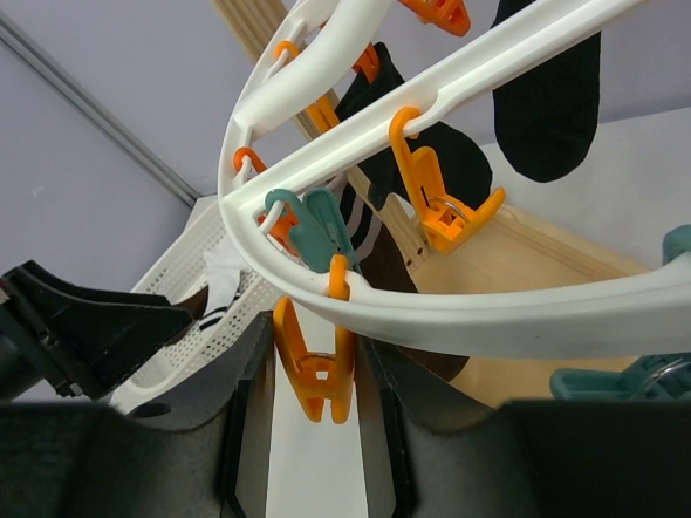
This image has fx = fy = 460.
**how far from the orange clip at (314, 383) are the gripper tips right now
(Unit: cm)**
About 1.9 centimeters

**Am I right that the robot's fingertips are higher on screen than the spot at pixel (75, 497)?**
Yes

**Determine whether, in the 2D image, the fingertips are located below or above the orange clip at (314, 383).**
Above

